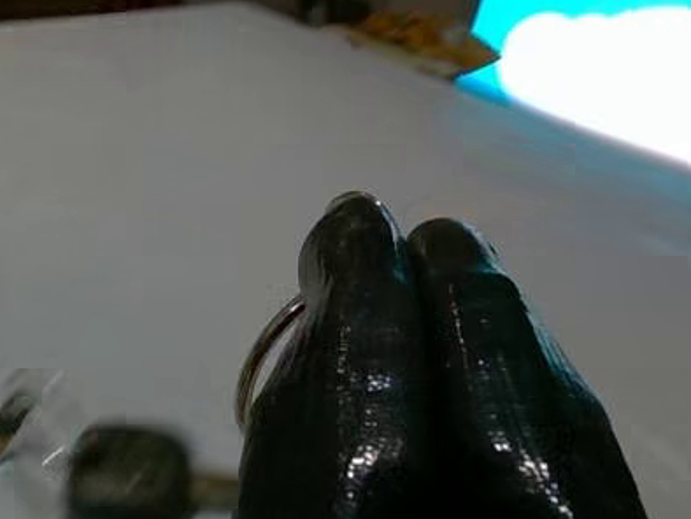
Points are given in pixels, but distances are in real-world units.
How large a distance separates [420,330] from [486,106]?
767 mm

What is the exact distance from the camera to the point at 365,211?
3.79 inches

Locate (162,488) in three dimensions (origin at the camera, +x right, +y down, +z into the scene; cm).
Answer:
(-5.0, 6.2, 19.7)

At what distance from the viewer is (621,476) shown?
0.064 m

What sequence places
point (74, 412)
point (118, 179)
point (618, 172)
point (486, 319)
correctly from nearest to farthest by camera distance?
point (486, 319), point (74, 412), point (118, 179), point (618, 172)

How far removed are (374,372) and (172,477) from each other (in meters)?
0.153

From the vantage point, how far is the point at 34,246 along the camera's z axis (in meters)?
0.295

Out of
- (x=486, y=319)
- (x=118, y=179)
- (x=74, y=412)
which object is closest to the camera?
(x=486, y=319)

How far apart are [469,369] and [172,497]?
15.4 cm

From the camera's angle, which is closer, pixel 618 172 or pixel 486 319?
pixel 486 319

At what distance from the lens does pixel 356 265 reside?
0.261 feet

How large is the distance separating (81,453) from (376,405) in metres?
0.162

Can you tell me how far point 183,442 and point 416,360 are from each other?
15.9 centimetres

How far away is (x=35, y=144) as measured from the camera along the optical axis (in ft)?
1.246

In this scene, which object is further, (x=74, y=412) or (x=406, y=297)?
(x=74, y=412)

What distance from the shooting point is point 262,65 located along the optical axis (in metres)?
0.715

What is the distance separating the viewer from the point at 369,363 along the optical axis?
0.212ft

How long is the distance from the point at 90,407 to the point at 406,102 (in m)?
0.579

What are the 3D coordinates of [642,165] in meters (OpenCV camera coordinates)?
(0.331, -0.105, 0.787)

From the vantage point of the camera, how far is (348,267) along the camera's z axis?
0.079 metres

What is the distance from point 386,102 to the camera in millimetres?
721

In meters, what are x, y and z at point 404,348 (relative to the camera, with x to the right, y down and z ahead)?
(0.005, 0.008, 0.068)

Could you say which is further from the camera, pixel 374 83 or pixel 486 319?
pixel 374 83
